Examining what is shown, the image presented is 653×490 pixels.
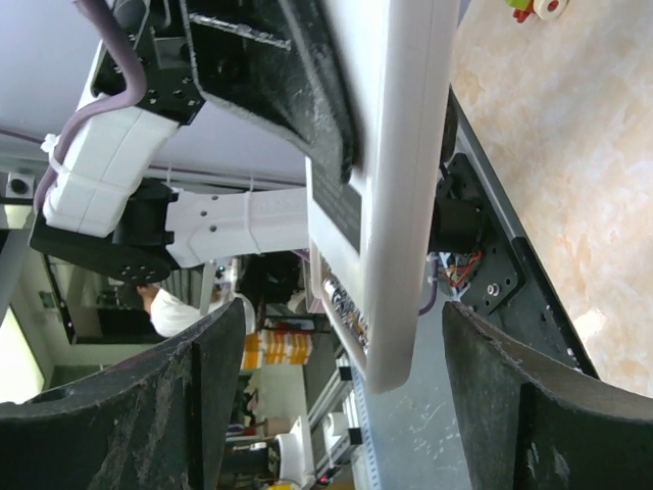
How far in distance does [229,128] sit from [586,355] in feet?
1.957

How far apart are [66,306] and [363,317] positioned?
537.5 centimetres

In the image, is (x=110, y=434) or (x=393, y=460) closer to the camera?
(x=110, y=434)

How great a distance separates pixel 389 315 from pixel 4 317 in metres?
4.541

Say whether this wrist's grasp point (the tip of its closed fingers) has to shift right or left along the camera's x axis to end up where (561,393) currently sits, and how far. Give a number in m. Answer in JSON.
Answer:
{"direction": "right", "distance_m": 0.034}

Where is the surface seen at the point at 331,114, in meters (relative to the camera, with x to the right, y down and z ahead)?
(0.001, -0.027, 0.091)

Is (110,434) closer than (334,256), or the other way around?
(110,434)

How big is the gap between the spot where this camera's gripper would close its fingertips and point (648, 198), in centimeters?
28.4

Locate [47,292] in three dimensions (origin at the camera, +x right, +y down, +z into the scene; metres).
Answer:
(-2.758, 0.471, 4.524)

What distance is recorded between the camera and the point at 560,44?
0.399 m

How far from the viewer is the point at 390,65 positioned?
0.261 ft

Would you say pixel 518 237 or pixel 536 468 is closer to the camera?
pixel 536 468

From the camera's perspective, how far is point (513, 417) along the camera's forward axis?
3.26 inches

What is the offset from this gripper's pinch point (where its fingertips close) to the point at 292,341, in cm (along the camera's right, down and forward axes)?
(-31.3, 86.7, 394.4)

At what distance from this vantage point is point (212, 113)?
2.293 ft

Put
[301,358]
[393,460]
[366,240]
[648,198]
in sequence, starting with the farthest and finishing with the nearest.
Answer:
1. [301,358]
2. [393,460]
3. [648,198]
4. [366,240]

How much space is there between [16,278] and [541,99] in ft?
15.059

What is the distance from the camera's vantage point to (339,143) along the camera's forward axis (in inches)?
3.59

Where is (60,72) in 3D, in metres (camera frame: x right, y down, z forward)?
(-0.368, -0.239, 0.633)

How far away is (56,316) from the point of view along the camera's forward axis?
4609mm

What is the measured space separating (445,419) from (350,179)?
0.513m

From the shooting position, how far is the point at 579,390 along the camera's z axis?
0.241 ft

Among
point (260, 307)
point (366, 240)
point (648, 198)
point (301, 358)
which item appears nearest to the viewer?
point (366, 240)

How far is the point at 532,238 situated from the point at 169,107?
0.339m

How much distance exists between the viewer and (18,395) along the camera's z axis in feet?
13.990

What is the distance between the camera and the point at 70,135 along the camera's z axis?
31.5cm

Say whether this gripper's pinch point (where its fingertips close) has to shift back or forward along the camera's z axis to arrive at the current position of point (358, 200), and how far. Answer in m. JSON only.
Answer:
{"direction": "back", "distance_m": 0.047}
